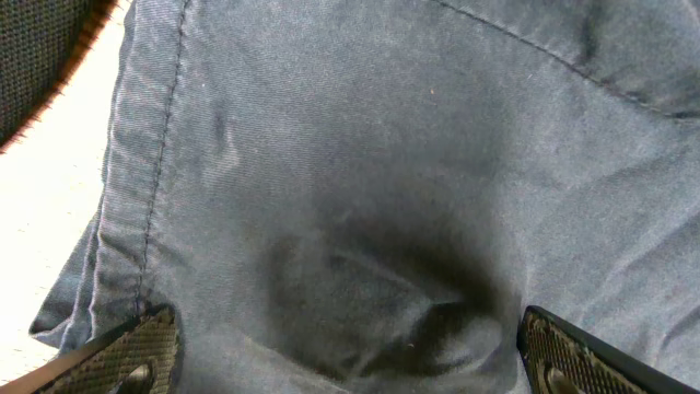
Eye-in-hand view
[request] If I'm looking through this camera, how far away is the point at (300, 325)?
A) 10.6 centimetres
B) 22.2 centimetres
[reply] A
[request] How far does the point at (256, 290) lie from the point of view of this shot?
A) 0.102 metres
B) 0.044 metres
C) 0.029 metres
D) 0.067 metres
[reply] A
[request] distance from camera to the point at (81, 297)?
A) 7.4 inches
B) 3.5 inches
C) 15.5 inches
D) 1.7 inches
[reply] B
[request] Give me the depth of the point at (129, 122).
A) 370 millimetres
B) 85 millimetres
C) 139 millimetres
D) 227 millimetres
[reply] B
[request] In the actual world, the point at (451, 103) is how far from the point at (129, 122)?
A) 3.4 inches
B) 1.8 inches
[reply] A
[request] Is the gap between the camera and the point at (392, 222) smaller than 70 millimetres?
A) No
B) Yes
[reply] A
